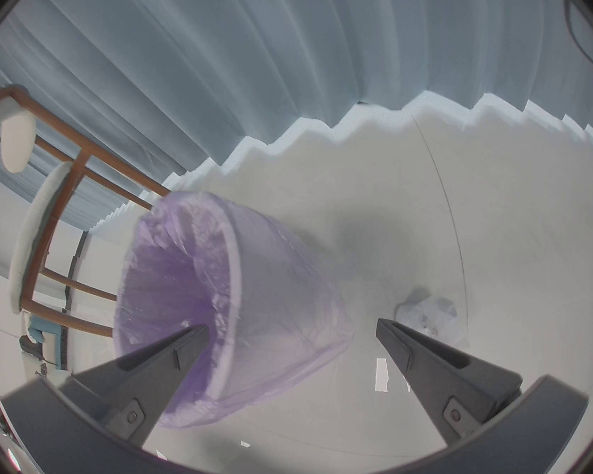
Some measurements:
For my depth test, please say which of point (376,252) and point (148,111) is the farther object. point (148,111)
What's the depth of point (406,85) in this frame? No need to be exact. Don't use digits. three hundred nine millimetres
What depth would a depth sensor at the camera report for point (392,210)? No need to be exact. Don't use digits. three hundred thirty-four millimetres
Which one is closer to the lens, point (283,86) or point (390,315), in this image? point (390,315)
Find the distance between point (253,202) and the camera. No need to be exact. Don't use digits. four hundred seventy-six millimetres
